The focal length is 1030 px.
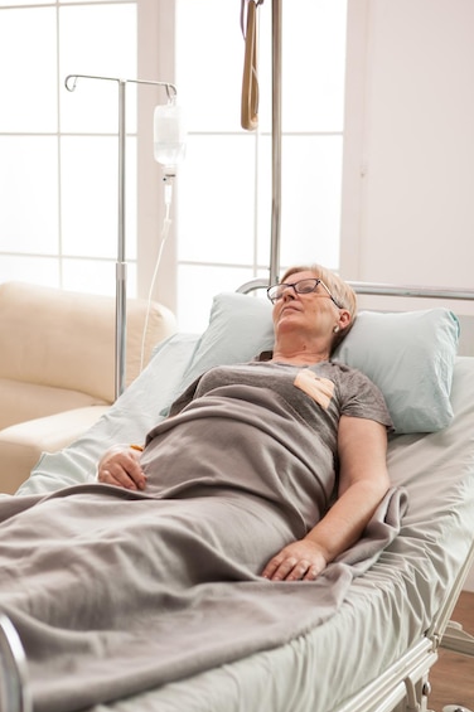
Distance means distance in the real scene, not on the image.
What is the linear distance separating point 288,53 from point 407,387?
152 cm

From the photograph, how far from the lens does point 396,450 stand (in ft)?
6.82

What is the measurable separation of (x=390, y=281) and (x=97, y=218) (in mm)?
1118

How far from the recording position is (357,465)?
6.19ft

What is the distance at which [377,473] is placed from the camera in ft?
6.14

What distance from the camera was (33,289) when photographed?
11.4 ft

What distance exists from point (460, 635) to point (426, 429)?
1.54ft

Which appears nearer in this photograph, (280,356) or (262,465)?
(262,465)

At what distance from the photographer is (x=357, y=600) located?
155 cm

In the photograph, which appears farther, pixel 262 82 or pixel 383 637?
pixel 262 82

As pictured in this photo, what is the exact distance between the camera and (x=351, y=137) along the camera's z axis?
3120mm

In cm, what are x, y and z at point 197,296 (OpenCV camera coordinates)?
(-13, -20, 350)

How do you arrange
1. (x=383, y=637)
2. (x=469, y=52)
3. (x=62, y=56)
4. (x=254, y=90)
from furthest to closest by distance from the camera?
(x=62, y=56), (x=469, y=52), (x=254, y=90), (x=383, y=637)

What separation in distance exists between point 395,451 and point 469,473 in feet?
0.60

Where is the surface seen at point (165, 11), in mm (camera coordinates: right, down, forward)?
(-231, -1116, 3349)

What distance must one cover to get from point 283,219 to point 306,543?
70.4 inches

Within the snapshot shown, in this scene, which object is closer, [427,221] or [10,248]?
[427,221]

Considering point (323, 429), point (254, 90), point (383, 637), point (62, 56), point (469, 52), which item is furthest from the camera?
point (62, 56)

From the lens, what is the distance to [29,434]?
2.66 meters

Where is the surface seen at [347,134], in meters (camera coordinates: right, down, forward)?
(0.33, -0.67, 3.12)

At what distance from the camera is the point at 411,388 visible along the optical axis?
2.09 meters

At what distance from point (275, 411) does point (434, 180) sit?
1351 millimetres

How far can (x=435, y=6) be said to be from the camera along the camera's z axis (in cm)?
294
